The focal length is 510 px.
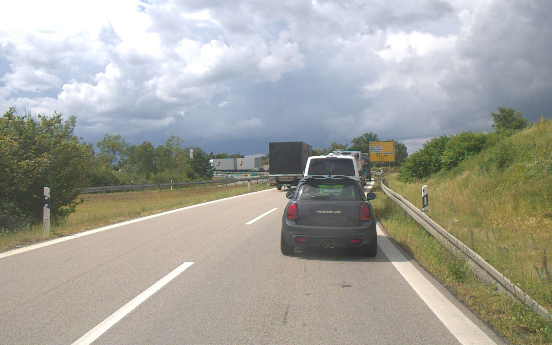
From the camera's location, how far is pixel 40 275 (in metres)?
7.49

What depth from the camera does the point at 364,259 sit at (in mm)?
8744

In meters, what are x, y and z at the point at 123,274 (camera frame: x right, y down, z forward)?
(-2.26, 1.44, 7.50)

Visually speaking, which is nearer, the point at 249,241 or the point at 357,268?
the point at 357,268

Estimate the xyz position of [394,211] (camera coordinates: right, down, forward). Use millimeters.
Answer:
(3467, 1072, 14753)

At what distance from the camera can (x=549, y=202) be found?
53.5 ft

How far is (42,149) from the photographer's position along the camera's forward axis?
20.0 meters

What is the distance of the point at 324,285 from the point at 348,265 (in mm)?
1686

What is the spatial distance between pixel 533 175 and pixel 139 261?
60.2 ft

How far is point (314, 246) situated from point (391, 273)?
61.0 inches

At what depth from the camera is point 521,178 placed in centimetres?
2153

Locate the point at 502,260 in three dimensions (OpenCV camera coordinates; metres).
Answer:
(3.53, 1.31, 7.89)

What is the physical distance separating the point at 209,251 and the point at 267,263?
171cm

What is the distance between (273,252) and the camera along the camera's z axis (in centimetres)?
947

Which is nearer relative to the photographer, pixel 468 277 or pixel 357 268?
pixel 468 277

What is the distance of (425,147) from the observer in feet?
216

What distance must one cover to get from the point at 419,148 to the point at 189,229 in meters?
51.1

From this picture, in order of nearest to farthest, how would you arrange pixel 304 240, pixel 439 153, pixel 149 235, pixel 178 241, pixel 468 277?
pixel 468 277, pixel 304 240, pixel 178 241, pixel 149 235, pixel 439 153

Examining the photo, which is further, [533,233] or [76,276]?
[533,233]

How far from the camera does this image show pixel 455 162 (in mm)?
51557

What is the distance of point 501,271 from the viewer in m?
6.76

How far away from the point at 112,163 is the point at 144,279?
7320 centimetres

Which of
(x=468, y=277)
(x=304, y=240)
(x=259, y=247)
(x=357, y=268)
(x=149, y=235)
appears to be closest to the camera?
(x=468, y=277)
